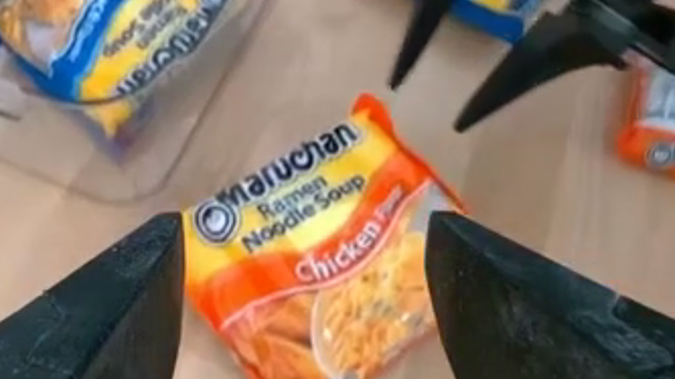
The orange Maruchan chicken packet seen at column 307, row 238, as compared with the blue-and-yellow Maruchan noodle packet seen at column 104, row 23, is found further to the right in the image.
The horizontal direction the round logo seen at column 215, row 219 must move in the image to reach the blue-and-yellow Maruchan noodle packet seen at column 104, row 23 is left.
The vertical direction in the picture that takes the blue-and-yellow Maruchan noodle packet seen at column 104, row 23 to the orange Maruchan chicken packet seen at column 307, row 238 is down.
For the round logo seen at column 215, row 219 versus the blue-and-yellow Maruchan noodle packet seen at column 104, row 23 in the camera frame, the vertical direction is down.
